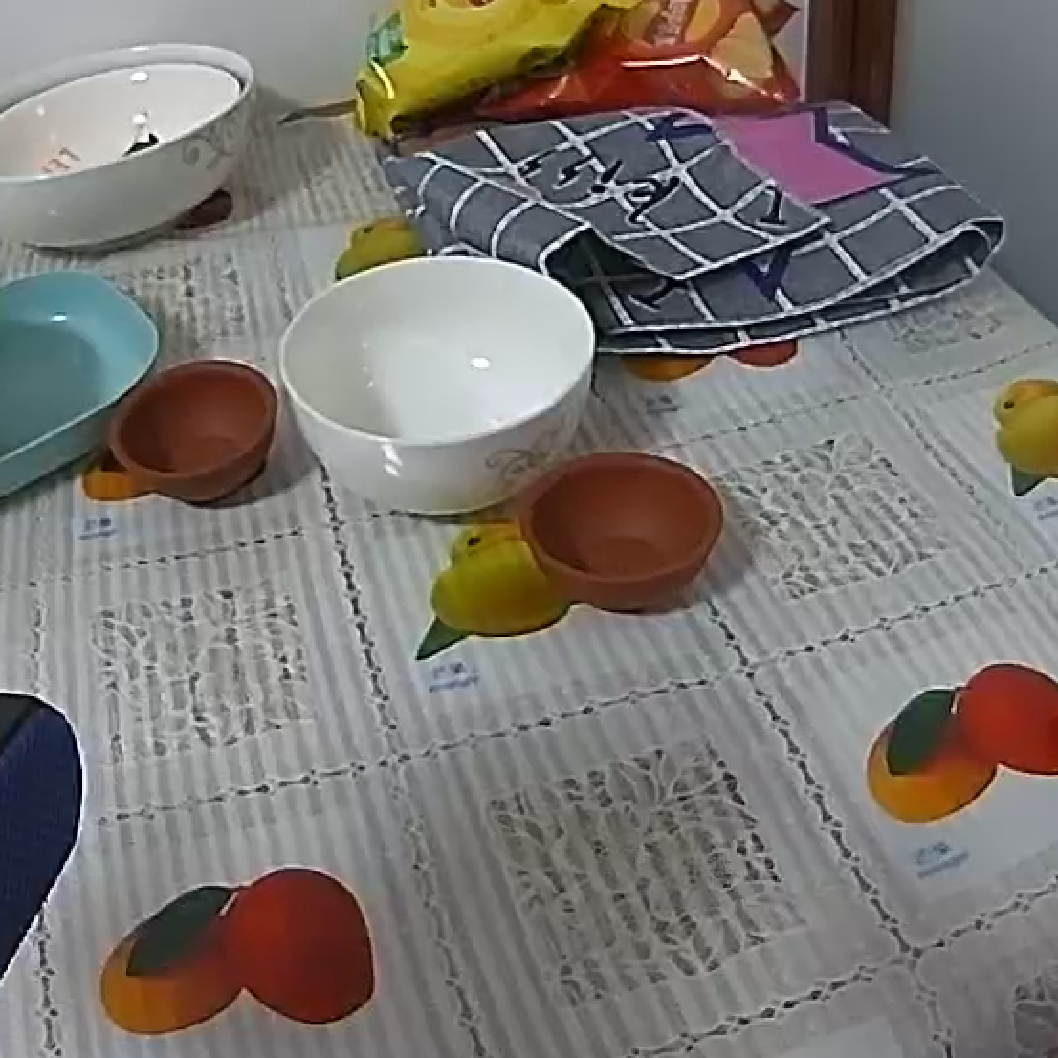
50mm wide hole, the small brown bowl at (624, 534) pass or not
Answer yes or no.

no

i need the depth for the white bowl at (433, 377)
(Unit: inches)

19.7in

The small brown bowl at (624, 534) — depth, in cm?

43.8cm

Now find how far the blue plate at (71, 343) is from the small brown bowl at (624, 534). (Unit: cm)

30.3cm

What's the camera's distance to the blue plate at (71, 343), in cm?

55.2cm

